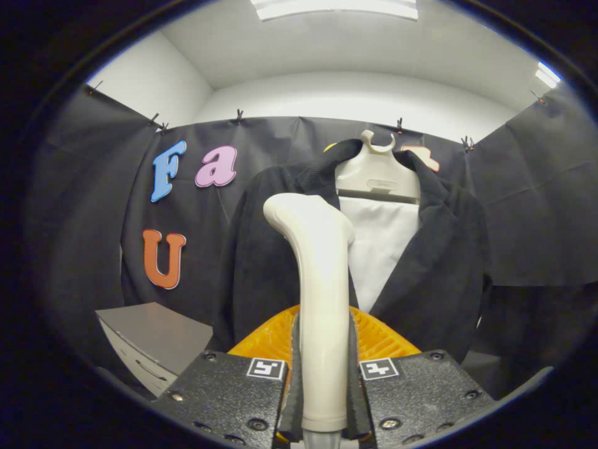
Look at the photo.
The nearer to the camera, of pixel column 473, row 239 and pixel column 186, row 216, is pixel column 473, row 239.
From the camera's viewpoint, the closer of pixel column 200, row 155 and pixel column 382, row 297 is pixel column 382, row 297.
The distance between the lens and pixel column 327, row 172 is 27 centimetres.
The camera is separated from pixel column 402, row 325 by 19 centimetres.
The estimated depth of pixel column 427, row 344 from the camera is 17 centimetres.
